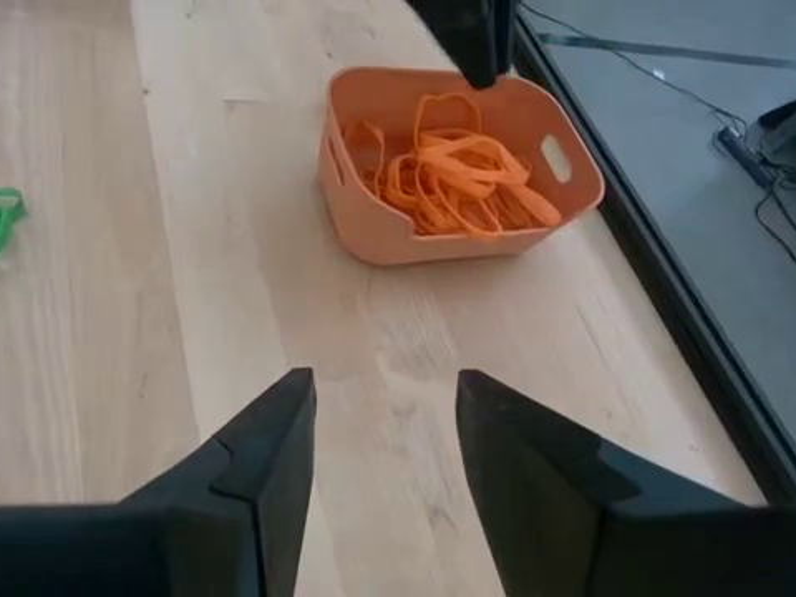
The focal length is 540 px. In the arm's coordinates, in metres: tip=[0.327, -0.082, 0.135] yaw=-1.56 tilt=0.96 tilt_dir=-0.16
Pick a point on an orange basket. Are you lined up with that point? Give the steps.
Orange basket: pixel (375, 93)
Where the gripper would land if lowered vertically: (281, 523)
Offset right in the picture: about 0.032 m
Offset up in the picture: about 0.219 m
Picture right, in the arm's axes = (cos(yaw), sin(yaw)) = (cos(-1.56), sin(-1.56)) = (0.011, -1.000)
Picture up, in the arm's axes = (-sin(yaw), cos(yaw)) = (1.000, 0.011)
Move = offset right * picture right + offset up * picture up = 0.032 * (0.011, -1.000) + 0.219 * (1.000, 0.011) = (0.219, -0.030) m
Goal = tip + move = (0.327, -0.082) + (0.219, -0.030) = (0.546, -0.112) m
Distance to move = sqrt(0.219^2 + (-0.030)^2) = 0.221 m
Lined up (within 0.02 m)? 0.221 >= 0.02, so no
